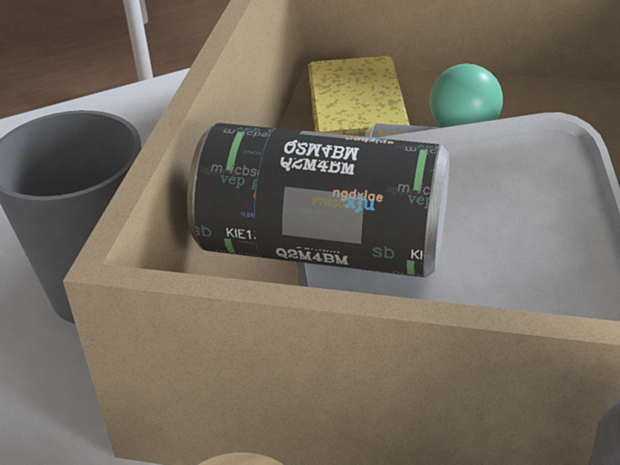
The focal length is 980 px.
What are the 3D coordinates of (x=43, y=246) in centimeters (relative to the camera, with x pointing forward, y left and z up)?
(51.3, 14.0, -0.7)

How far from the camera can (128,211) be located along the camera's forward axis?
444 millimetres

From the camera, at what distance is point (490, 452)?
1.384 ft

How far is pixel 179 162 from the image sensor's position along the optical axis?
1.642ft

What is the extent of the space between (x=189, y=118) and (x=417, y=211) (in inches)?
5.38

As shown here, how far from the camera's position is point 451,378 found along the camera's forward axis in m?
0.40

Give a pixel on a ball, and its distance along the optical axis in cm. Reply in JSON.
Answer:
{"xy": [465, 96], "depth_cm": 55.9}

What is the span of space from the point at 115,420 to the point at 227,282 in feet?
0.36

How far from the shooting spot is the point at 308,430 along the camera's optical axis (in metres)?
0.44

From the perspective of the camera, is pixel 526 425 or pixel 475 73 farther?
pixel 475 73

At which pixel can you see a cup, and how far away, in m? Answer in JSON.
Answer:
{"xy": [61, 170], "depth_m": 0.563}

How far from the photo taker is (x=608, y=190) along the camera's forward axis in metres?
0.53

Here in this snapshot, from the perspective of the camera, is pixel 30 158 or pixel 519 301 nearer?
pixel 519 301

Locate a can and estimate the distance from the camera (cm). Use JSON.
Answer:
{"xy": [319, 198], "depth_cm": 45.8}

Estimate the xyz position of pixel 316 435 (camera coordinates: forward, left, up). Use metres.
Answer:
(0.441, -0.003, -0.092)

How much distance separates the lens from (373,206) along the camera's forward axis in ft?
1.49

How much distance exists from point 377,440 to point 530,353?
91 mm

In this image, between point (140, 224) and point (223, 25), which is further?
point (223, 25)

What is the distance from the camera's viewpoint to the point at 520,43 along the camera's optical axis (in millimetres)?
721

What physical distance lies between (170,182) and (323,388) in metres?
0.14
